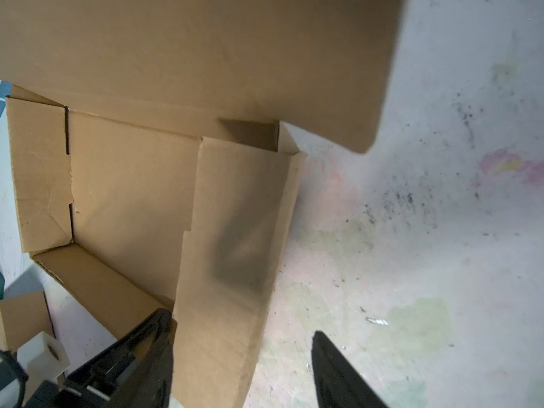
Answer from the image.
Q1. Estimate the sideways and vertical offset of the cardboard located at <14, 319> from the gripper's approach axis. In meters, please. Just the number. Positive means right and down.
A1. (-0.302, 0.172)

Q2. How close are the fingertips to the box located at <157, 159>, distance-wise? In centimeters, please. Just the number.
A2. 17.3

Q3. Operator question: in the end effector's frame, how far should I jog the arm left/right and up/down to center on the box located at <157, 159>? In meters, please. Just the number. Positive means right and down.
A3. (-0.074, -0.033)

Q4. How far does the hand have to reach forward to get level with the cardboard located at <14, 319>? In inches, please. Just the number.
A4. 6.3

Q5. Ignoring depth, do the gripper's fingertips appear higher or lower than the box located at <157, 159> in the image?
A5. lower

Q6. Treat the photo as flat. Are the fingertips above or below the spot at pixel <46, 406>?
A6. above

